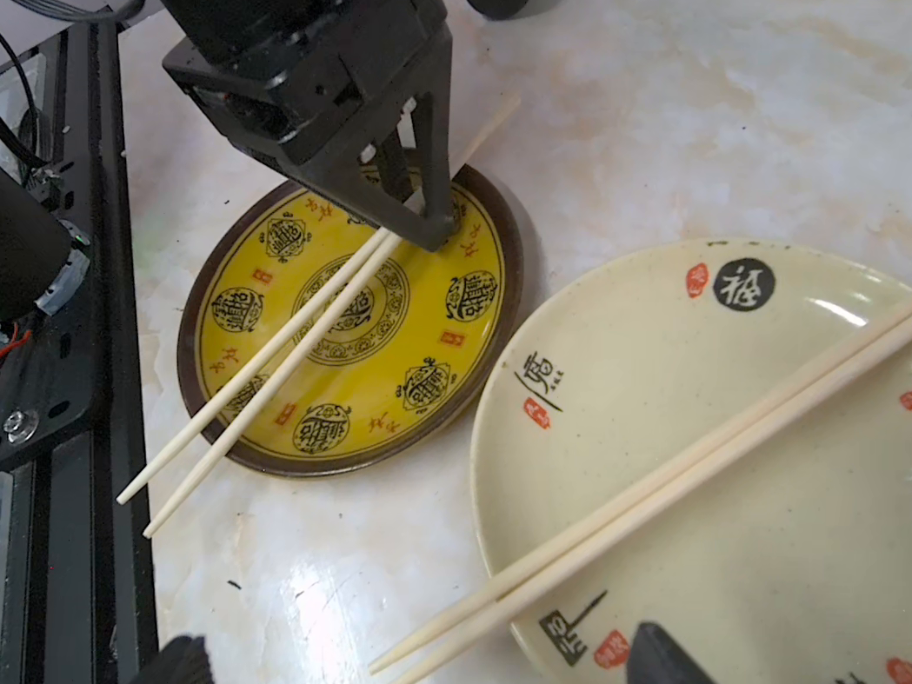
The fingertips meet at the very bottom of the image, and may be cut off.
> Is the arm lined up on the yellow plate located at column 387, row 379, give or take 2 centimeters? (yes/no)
No
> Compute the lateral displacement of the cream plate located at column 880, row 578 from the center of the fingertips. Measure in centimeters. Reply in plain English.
The left/right gap between the gripper fingers and the cream plate located at column 880, row 578 measures 12.2 centimeters to the right.
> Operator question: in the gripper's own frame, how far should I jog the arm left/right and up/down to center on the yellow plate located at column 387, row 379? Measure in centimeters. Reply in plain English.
To line the gripper up with the yellow plate located at column 387, row 379 in its own frame, it should move 1.3 centimeters to the left and 3.0 centimeters down.
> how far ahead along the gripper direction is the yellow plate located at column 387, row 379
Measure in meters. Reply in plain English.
Moving straight along its axis, the tool tip reaches the level of the yellow plate located at column 387, row 379 after 0.136 meters.
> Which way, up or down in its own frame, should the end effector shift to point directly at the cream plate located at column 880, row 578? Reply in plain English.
In the tool frame, the vertical direction toward the cream plate located at column 880, row 578 is down.
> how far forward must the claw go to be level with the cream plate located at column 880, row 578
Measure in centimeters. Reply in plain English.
Projected onto the approach axis, the distance from the fingertips to the cream plate located at column 880, row 578 comes to 4.9 centimeters.
